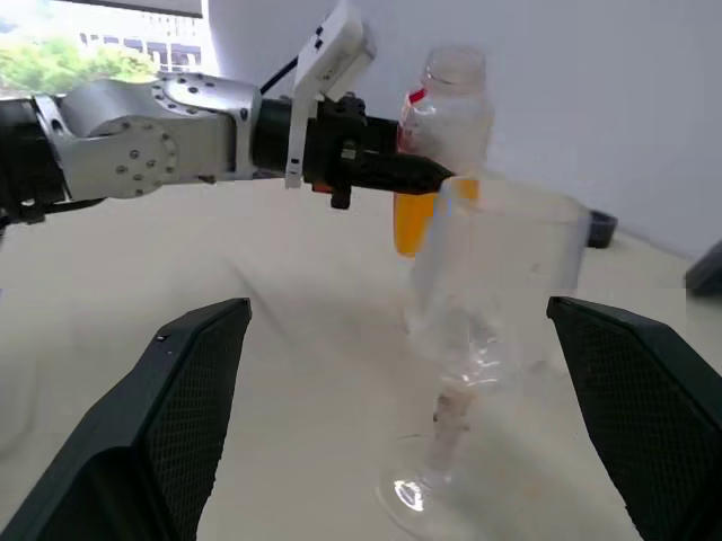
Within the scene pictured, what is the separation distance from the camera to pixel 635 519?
0.073 metres

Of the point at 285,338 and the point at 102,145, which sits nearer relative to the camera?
the point at 102,145

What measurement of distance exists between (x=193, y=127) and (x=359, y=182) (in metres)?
0.106

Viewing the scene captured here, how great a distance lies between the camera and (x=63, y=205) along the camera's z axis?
0.258 metres

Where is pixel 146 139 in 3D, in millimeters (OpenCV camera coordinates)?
(-121, -75, 249)

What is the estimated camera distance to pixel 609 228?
0.572 meters

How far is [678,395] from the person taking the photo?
6.3 cm

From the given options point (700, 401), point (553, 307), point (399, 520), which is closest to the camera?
point (700, 401)

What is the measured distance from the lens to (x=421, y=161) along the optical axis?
0.284 m

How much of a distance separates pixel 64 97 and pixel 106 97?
2.7 centimetres

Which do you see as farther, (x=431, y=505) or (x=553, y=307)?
(x=431, y=505)

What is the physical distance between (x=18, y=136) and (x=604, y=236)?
0.608m

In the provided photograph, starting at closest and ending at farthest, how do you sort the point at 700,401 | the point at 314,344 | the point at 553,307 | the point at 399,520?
the point at 700,401 → the point at 553,307 → the point at 399,520 → the point at 314,344

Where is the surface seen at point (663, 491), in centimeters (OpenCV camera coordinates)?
(4.6, 3.3, 6.6)

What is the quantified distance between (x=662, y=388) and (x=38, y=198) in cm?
29.5

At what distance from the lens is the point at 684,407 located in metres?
0.062

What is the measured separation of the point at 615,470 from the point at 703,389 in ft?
0.078

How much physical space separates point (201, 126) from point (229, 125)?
0.017 metres

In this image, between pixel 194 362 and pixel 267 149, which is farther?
pixel 267 149

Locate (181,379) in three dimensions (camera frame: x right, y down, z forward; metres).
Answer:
(-0.027, 0.016, 0.066)

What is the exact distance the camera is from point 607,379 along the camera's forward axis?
0.081 metres

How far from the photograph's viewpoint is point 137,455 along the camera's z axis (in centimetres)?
5.6

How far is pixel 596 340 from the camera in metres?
0.085
